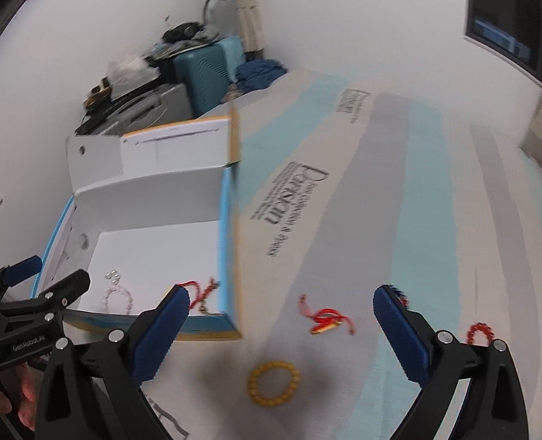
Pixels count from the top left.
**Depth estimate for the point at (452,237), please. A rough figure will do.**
37 cm

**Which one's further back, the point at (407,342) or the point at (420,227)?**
The point at (420,227)

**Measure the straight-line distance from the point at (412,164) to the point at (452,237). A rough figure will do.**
25 cm

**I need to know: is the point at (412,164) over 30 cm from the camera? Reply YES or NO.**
YES

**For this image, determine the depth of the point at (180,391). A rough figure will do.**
23 cm

